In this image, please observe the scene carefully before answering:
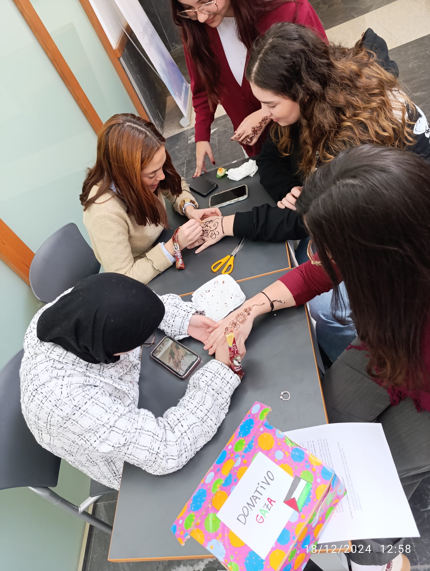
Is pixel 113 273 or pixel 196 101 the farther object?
pixel 196 101

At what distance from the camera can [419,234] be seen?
0.72m

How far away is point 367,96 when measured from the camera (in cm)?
130

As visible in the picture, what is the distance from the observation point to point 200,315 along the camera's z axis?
4.39ft

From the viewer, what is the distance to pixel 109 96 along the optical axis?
3639 mm

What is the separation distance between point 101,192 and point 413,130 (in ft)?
4.00

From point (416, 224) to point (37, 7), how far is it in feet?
10.4

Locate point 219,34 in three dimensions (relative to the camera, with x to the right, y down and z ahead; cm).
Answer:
(2, -118, 174)

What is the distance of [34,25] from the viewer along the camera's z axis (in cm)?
254

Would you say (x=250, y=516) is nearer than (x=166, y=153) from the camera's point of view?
Yes

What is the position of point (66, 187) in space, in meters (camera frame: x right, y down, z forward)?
(-1.07, -0.71, 2.67)

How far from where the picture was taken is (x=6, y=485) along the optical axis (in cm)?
117

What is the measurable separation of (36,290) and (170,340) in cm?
79

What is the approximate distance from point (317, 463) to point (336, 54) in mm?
1386

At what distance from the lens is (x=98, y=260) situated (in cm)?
180

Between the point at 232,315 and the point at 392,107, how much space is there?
93 cm

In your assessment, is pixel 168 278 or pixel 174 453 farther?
pixel 168 278

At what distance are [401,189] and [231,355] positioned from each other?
2.13 ft

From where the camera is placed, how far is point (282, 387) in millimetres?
1090

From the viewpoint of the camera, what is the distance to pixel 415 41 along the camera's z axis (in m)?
3.49

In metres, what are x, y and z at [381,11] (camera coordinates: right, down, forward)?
(1.80, -2.96, 4.02)

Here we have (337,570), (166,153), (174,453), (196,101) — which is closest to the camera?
(174,453)

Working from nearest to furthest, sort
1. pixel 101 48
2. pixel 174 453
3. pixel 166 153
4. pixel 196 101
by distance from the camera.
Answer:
pixel 174 453, pixel 166 153, pixel 196 101, pixel 101 48
